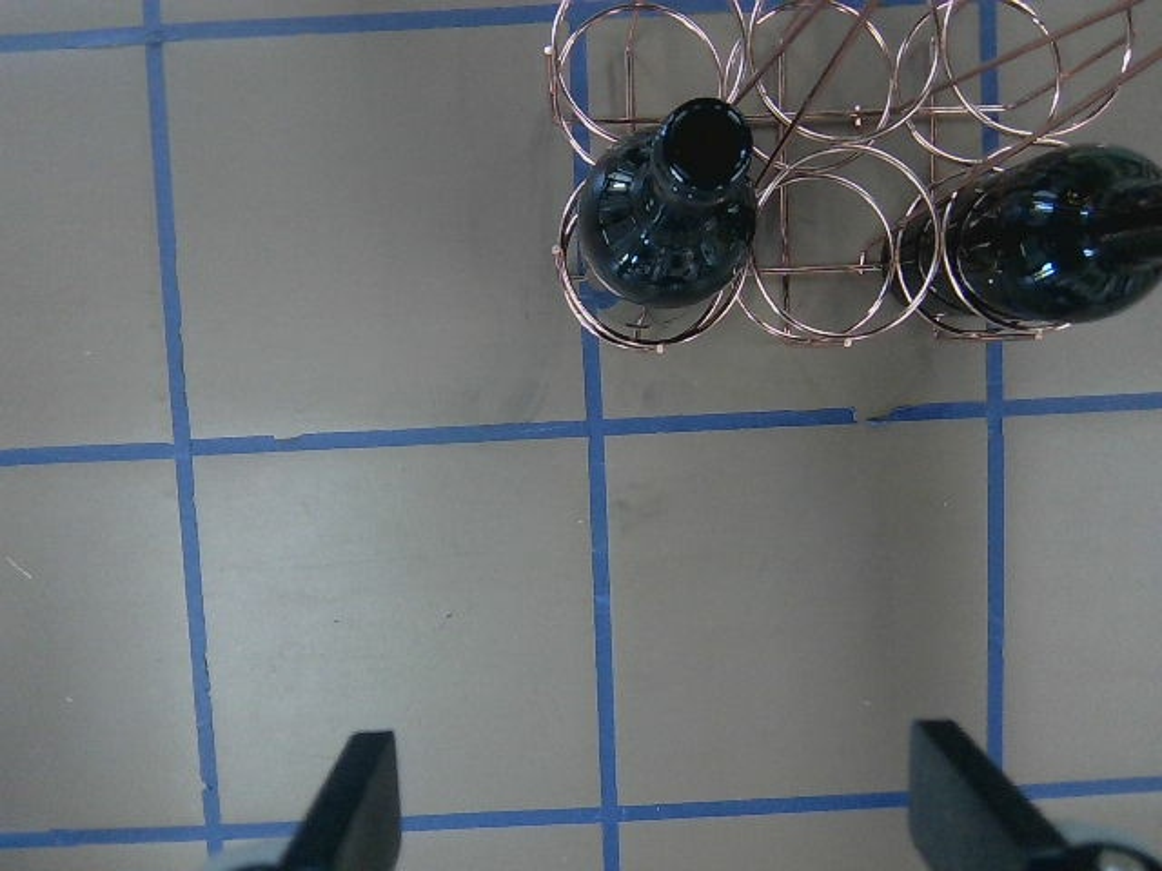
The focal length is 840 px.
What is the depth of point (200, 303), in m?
0.489
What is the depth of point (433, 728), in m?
0.512
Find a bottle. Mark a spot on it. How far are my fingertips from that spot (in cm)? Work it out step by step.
Where the fingertips would meet: at (648, 745), depth ≈ 16.0 cm
Bottle: at (667, 198), depth ≈ 24.9 cm
Forward = object depth - fingertip depth = 24.9 - 16.0 = 8.9 cm
Right of the fingertips ≈ 1.2 cm
Down from the fingertips ≈ -12.9 cm
Distance = √(forward² + right² + down²) = √(8.9² + 1.2² + (-12.9)²) = 15.7 cm
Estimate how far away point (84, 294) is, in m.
0.488
